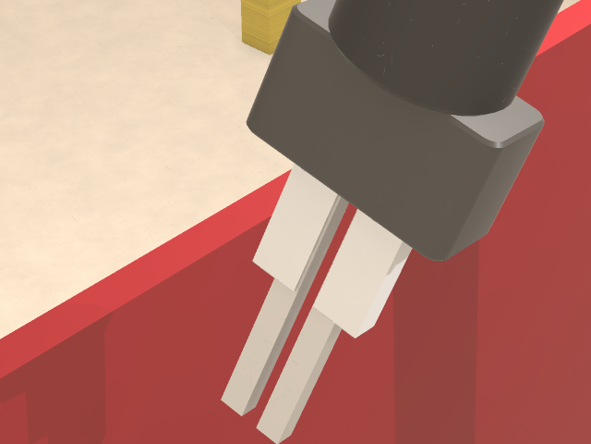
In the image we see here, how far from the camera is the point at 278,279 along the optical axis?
2.236 ft

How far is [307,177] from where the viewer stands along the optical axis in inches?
25.94

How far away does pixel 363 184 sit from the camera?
0.627 metres

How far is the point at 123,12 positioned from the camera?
11.233 ft

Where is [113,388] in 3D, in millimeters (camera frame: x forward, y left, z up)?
(741, 79, -72)

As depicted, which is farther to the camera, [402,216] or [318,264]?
[318,264]

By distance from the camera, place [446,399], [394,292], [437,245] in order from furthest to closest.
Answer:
[446,399]
[394,292]
[437,245]

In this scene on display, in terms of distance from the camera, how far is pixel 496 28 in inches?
22.72

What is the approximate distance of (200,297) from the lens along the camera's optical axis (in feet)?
2.499

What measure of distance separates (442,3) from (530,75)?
0.334m

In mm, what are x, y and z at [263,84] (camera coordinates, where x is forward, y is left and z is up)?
(640, 12, 51)

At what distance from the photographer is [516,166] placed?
625 mm

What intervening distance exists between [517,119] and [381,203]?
5.8cm

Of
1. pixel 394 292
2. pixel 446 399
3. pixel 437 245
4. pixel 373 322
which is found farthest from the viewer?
pixel 446 399

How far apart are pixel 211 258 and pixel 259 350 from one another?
0.231ft

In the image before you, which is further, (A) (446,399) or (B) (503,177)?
(A) (446,399)

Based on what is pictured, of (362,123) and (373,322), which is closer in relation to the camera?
(362,123)

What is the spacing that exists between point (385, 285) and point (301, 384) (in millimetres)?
62

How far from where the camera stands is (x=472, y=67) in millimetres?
585

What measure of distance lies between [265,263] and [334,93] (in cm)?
9.1

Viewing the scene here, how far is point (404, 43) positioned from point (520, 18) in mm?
40

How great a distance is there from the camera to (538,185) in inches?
37.44

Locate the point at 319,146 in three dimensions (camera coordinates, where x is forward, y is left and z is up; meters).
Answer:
(0.633, -0.009, 0.028)
